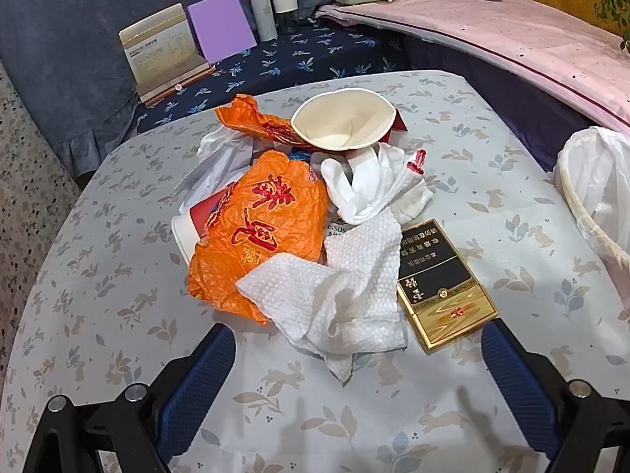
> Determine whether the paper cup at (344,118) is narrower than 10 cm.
yes
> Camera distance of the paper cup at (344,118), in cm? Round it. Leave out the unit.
26
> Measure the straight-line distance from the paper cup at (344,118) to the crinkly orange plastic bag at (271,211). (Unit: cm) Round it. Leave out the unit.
10
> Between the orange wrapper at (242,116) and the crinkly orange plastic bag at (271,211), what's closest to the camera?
crinkly orange plastic bag
